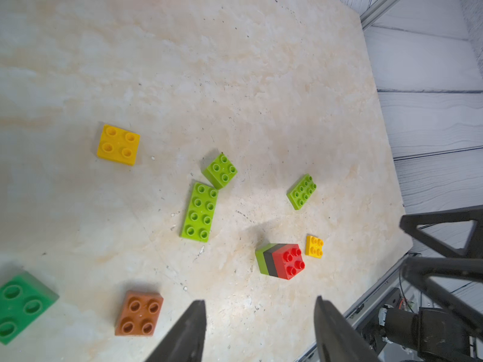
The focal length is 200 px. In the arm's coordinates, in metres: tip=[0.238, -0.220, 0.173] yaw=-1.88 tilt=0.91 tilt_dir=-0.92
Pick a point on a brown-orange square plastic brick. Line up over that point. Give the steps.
Brown-orange square plastic brick: pixel (143, 304)
Spot straight below the gripper: (169, 270)
Gap right in the image ~ -0.025 m
Gap up in the image ~ -0.025 m
Image right, in the arm's axes = (cos(yaw), sin(yaw)) = (cos(-1.88), sin(-1.88)) = (-0.304, -0.953)
Image up, in the arm's axes = (-sin(yaw), cos(yaw)) = (0.953, -0.304)
Move = gap right * image right + gap up * image up = -0.025 * (-0.304, -0.953) + (-0.025) * (0.953, -0.304) = (-0.016, 0.031) m
Goal = tip + move = (0.238, -0.220) + (-0.016, 0.031) = (0.222, -0.189) m
Distance to move = sqrt((-0.016)**2 + 0.031**2) = 0.035 m
Lined up before moving (within 0.02 m)? 0.035 >= 0.02, so no
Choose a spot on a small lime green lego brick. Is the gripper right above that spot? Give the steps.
Small lime green lego brick: pixel (219, 172)
Spot straight below the gripper: (169, 270)
Gap right in the image ~ 0.046 m
Gap up in the image ~ 0.108 m
Image right, in the arm's axes = (cos(yaw), sin(yaw)) = (cos(-1.88), sin(-1.88)) = (-0.304, -0.953)
Image up, in the arm's axes = (-sin(yaw), cos(yaw)) = (0.953, -0.304)
Move = gap right * image right + gap up * image up = 0.046 * (-0.304, -0.953) + 0.108 * (0.953, -0.304) = (0.089, -0.077) m
Goal = tip + move = (0.238, -0.220) + (0.089, -0.077) = (0.327, -0.297) m
Distance to move = sqrt(0.089**2 + (-0.077)**2) = 0.118 m
Lined up (within 0.02 m)? 0.118 >= 0.02, so no
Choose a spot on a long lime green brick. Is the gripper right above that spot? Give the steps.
Long lime green brick: pixel (304, 190)
Spot straight below the gripper: (169, 270)
Gap right in the image ~ 0.209 m
Gap up in the image ~ 0.110 m
Image right, in the arm's axes = (cos(yaw), sin(yaw)) = (cos(-1.88), sin(-1.88)) = (-0.304, -0.953)
Image up, in the arm's axes = (-sin(yaw), cos(yaw)) = (0.953, -0.304)
Move = gap right * image right + gap up * image up = 0.209 * (-0.304, -0.953) + 0.110 * (0.953, -0.304) = (0.041, -0.233) m
Goal = tip + move = (0.238, -0.220) + (0.041, -0.233) = (0.279, -0.453) m
Distance to move = sqrt(0.041**2 + (-0.233)**2) = 0.237 m
Lined up (within 0.02 m)? 0.237 >= 0.02, so no
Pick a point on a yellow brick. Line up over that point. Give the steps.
Yellow brick: pixel (119, 141)
Spot straight below the gripper: (169, 270)
Gap right in the image ~ -0.061 m
Gap up in the image ~ 0.121 m
Image right, in the arm's axes = (cos(yaw), sin(yaw)) = (cos(-1.88), sin(-1.88)) = (-0.304, -0.953)
Image up, in the arm's axes = (-sin(yaw), cos(yaw)) = (0.953, -0.304)
Move = gap right * image right + gap up * image up = -0.061 * (-0.304, -0.953) + 0.121 * (0.953, -0.304) = (0.134, 0.021) m
Goal = tip + move = (0.238, -0.220) + (0.134, 0.021) = (0.372, -0.199) m
Distance to move = sqrt(0.134**2 + 0.021**2) = 0.136 m
Lined up before moving (within 0.02 m)? 0.136 >= 0.02, so no
